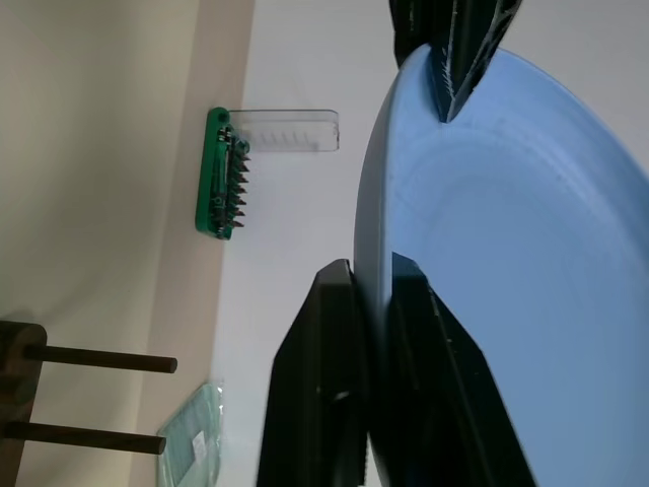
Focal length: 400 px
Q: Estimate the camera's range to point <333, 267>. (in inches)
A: around 3.4 in
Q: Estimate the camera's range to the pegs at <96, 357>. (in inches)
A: around 8.1 in
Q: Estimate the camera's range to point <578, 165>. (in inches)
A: around 7.2 in
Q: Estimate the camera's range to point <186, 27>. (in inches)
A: around 15.5 in
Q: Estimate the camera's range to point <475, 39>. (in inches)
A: around 4.2 in
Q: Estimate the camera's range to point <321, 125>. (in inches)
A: around 21.4 in
